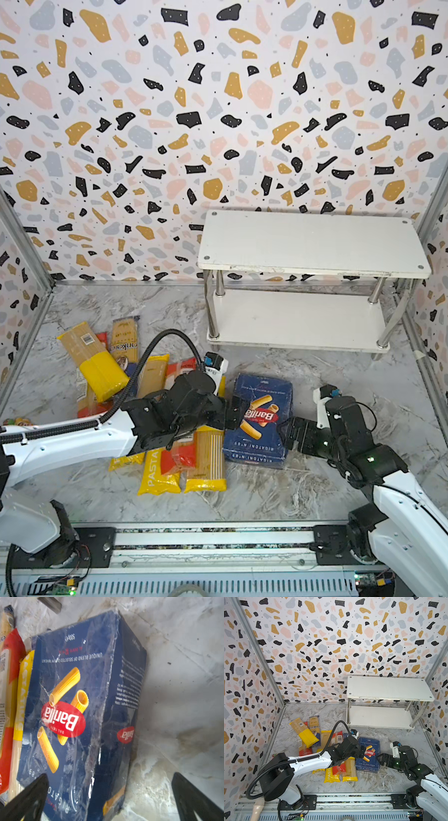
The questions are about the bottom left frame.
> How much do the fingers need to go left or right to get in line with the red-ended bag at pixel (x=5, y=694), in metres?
0.198 m left
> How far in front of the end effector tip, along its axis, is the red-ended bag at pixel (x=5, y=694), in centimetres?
16.6 cm
